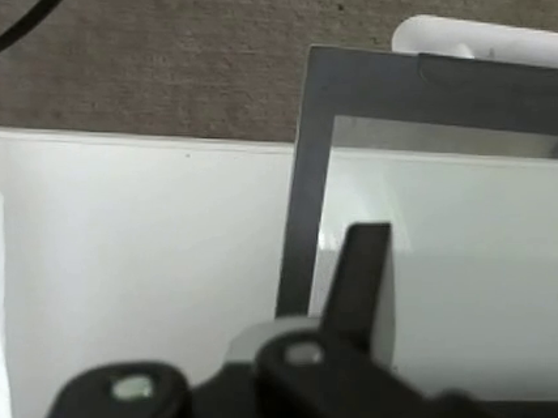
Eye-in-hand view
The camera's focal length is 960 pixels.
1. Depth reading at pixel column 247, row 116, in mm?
1170
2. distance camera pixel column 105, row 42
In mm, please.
1142
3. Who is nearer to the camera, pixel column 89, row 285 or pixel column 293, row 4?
pixel column 89, row 285
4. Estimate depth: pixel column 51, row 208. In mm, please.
407
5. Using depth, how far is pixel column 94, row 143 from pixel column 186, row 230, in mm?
50
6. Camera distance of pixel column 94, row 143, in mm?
402
